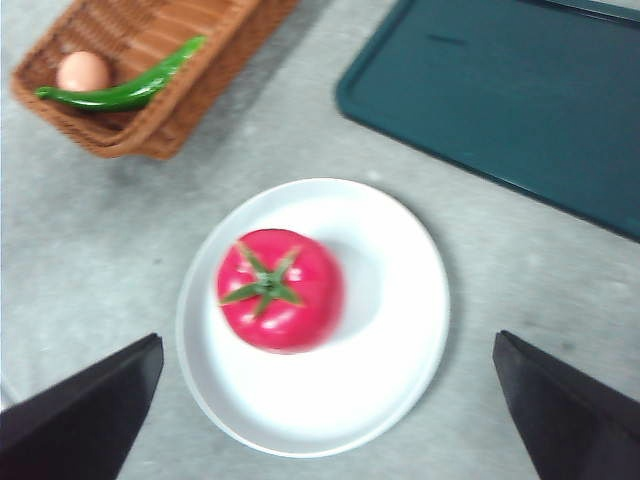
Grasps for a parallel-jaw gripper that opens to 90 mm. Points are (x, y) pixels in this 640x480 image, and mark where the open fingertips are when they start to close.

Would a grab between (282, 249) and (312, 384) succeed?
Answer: No

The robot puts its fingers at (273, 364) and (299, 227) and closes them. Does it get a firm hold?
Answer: Yes

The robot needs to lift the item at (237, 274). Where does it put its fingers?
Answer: [[240, 354], [325, 234]]

